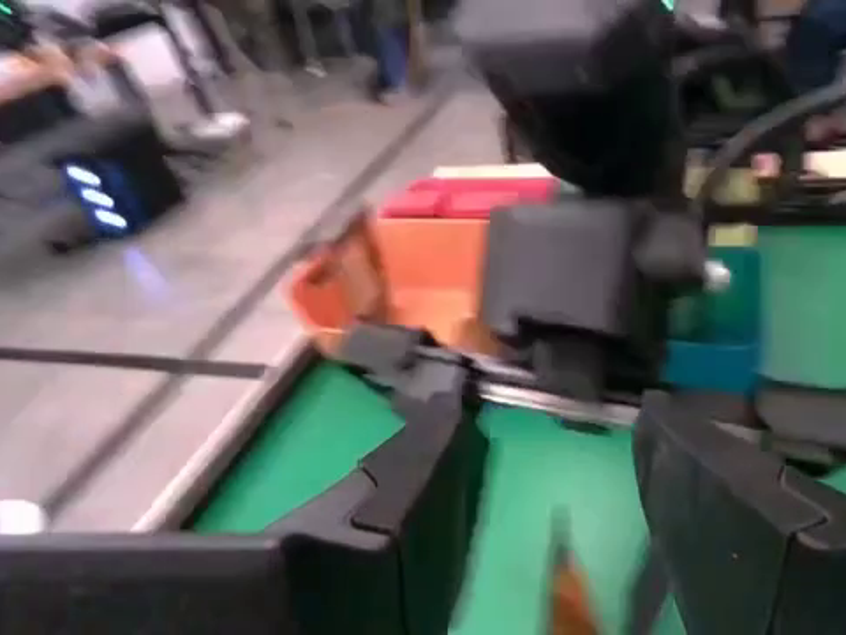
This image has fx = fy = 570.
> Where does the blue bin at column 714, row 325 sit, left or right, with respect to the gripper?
right
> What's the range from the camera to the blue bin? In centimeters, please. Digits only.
49.1
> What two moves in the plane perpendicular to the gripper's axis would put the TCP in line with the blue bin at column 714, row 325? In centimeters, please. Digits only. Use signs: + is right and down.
(17.7, 11.4)
